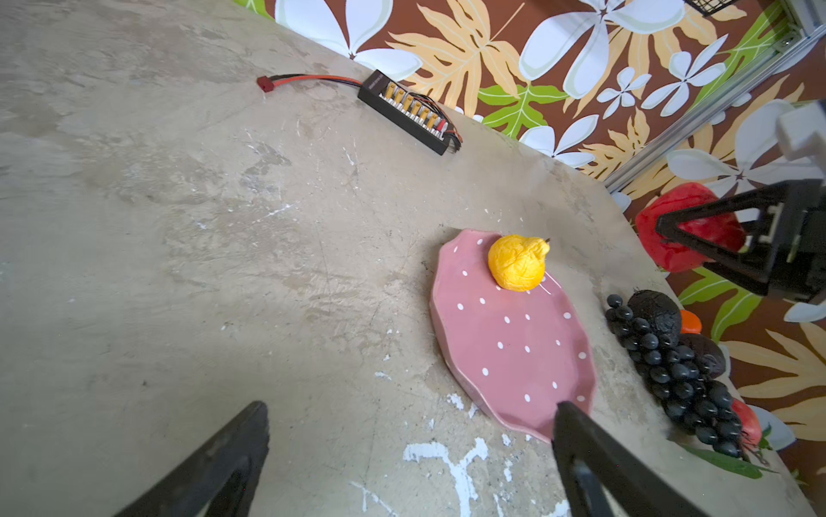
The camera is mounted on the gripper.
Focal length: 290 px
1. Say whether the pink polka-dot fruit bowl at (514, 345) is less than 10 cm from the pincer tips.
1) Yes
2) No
2
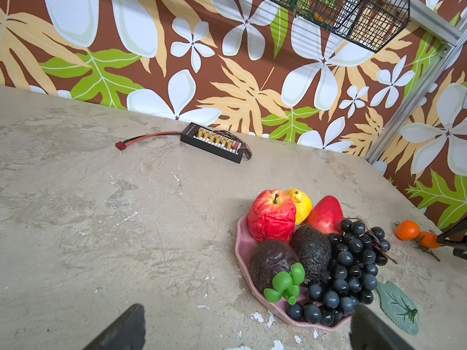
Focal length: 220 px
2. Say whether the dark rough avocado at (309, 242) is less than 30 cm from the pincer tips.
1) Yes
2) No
1
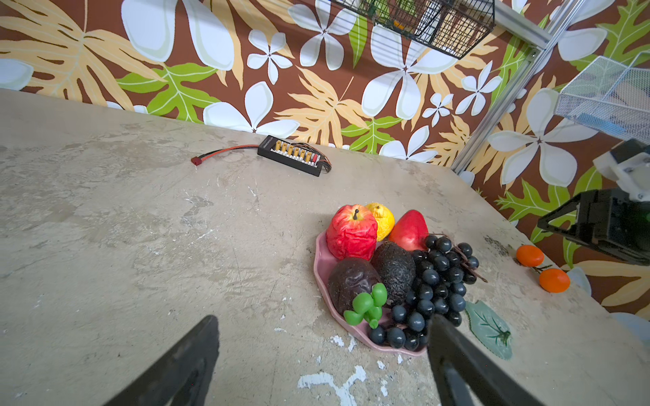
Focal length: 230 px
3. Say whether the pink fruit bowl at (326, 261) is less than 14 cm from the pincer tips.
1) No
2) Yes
1
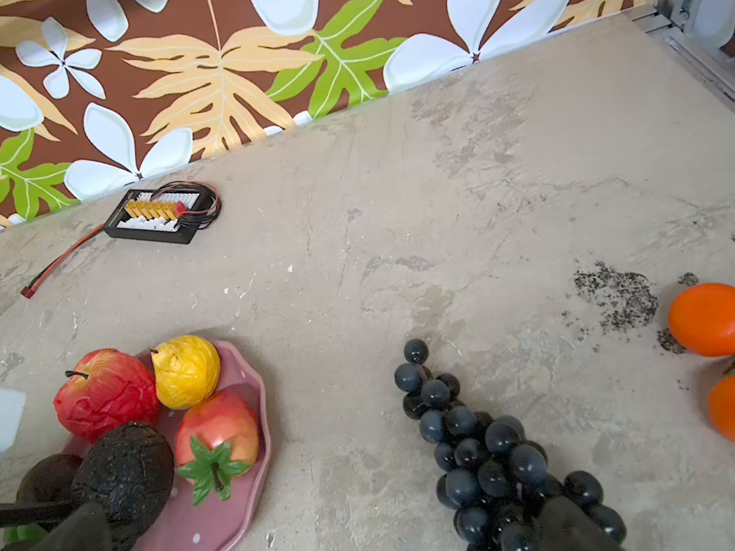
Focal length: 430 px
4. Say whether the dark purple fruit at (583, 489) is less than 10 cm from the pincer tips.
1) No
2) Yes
1
